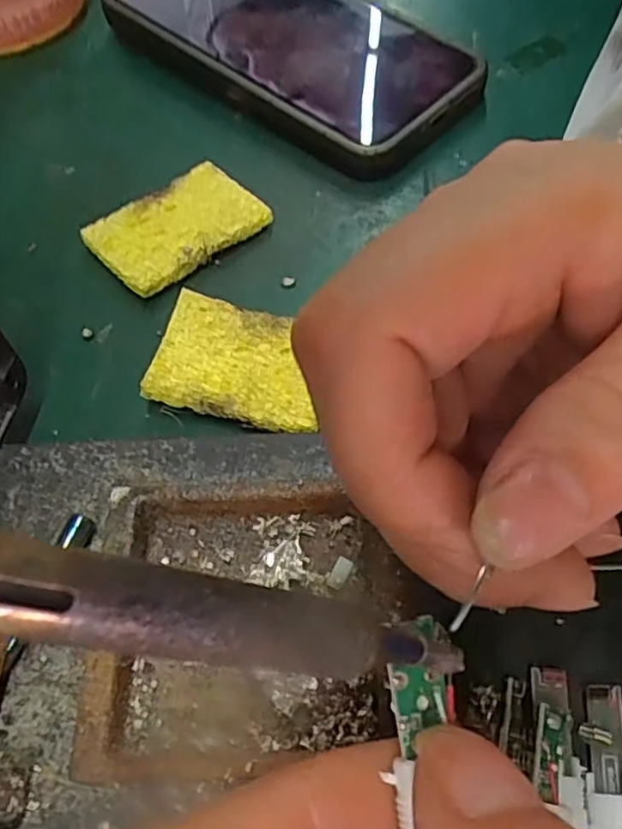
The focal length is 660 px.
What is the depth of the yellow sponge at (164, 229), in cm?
22.9
